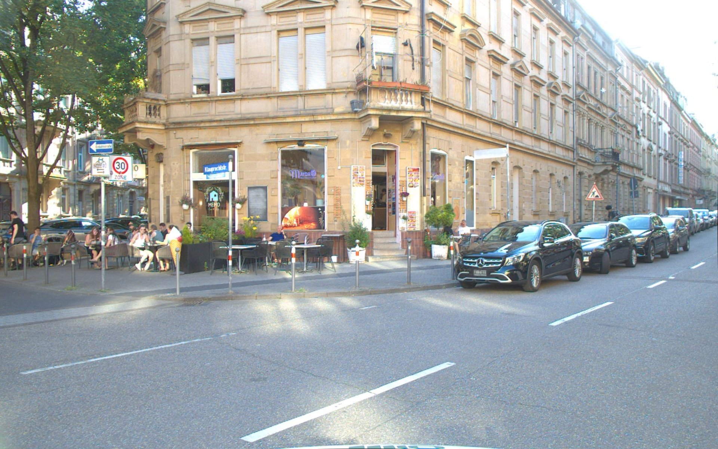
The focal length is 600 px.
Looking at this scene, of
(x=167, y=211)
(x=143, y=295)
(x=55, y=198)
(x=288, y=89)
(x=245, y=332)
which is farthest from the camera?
(x=55, y=198)

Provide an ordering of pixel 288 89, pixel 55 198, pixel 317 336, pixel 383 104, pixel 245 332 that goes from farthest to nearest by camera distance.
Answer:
pixel 55 198 → pixel 288 89 → pixel 383 104 → pixel 245 332 → pixel 317 336

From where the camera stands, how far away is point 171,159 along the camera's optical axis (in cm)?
2224

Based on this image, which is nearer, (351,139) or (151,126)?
(351,139)

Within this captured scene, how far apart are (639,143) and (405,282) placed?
50.1 meters

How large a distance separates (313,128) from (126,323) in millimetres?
11821

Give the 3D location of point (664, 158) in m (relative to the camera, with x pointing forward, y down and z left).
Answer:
(71.21, -7.06, -35.32)

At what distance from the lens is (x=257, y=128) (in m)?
21.3

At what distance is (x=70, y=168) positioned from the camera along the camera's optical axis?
164 ft

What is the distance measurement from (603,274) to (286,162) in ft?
39.1

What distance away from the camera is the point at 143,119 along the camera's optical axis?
21911 mm

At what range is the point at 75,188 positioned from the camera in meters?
50.9

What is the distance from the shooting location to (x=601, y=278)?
15.6 metres

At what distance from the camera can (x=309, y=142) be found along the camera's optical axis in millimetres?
20614

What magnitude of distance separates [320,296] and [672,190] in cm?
7702

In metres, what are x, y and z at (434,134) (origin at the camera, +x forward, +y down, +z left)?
(22.13, -3.03, -2.56)

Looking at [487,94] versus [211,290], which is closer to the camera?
[211,290]

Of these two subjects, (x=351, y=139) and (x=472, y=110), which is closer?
(x=351, y=139)

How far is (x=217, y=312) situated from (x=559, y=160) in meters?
28.2

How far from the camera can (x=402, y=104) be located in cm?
1991

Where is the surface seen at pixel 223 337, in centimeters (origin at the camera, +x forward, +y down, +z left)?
(828, 152, 194)

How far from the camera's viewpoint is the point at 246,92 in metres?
21.3

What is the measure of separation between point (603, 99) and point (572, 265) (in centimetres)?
3382
